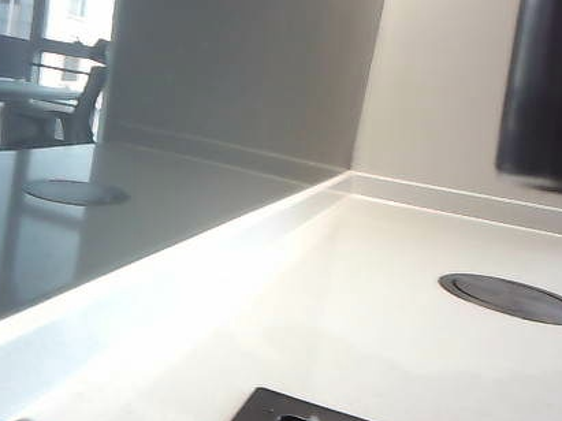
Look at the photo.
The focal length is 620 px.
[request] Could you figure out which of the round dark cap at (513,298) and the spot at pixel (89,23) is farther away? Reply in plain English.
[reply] Between the spot at pixel (89,23) and the round dark cap at (513,298), the one that lies farther from the camera is the round dark cap at (513,298).
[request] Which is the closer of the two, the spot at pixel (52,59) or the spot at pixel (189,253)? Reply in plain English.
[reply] The nearer to the camera, of the spot at pixel (52,59) and the spot at pixel (189,253), is the spot at pixel (52,59).
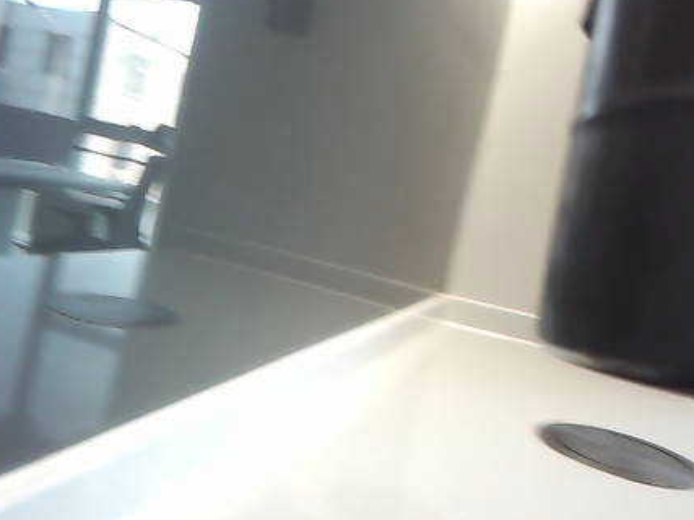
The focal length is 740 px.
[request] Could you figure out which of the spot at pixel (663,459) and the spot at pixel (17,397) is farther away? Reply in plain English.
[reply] Between the spot at pixel (17,397) and the spot at pixel (663,459), the one that lies farther from the camera is the spot at pixel (663,459).
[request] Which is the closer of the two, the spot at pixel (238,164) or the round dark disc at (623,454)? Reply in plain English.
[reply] The nearer to the camera, of the spot at pixel (238,164) and the round dark disc at (623,454), is the spot at pixel (238,164).
